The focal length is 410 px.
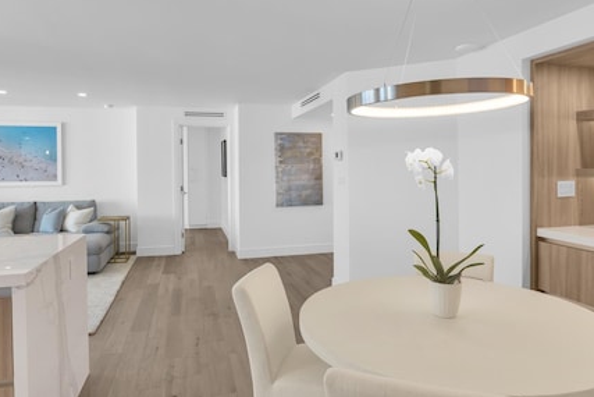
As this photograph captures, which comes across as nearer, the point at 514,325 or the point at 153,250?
the point at 514,325

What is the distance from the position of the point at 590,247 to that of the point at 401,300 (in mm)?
1577

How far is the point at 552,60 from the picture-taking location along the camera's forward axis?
2.78m

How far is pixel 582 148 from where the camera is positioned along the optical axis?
9.96 ft

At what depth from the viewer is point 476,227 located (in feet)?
11.4

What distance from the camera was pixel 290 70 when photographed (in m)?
3.97

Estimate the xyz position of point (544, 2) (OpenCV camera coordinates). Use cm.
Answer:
(146, -116, 230)

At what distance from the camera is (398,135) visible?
387 centimetres

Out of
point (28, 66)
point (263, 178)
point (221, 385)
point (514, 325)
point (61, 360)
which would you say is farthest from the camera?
point (263, 178)

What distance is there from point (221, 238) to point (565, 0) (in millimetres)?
6631

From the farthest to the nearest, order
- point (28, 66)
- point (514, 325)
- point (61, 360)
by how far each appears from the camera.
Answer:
1. point (28, 66)
2. point (61, 360)
3. point (514, 325)

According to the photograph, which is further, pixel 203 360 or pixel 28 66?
pixel 28 66

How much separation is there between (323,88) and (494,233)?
2.48m

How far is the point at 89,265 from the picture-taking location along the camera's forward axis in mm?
5247

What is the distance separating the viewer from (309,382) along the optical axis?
1777 millimetres

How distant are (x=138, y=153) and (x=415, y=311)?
5.53 metres

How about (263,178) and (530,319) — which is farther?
(263,178)

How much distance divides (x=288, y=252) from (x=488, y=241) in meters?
3.55

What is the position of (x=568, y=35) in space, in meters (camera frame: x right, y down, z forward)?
(1.72, -1.04, 2.49)

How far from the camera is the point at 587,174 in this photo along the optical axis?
2.96 m

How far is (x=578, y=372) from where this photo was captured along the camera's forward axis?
1.24 m

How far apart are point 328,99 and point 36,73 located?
3010mm

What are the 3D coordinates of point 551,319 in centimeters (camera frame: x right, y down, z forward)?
(101, 47, 165)
